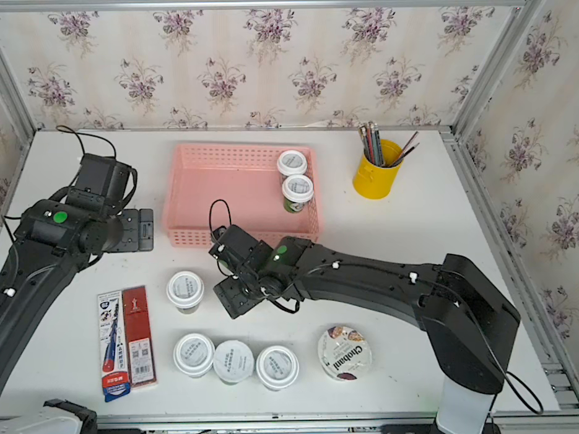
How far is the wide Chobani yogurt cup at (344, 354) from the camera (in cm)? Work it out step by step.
Edges: (344, 325), (344, 382)
Actual size: about 9.5 cm
Size in the image = 382 - 325 = 57 px
Focal length: about 450 px
Depth = focal length * actual size / size in the image = 450 * 9.5 / 57 = 75.0 cm
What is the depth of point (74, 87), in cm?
116.3
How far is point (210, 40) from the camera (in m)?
1.076
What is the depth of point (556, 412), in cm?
79.6
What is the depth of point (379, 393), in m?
0.823
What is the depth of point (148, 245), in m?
0.703
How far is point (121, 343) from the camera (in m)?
0.847
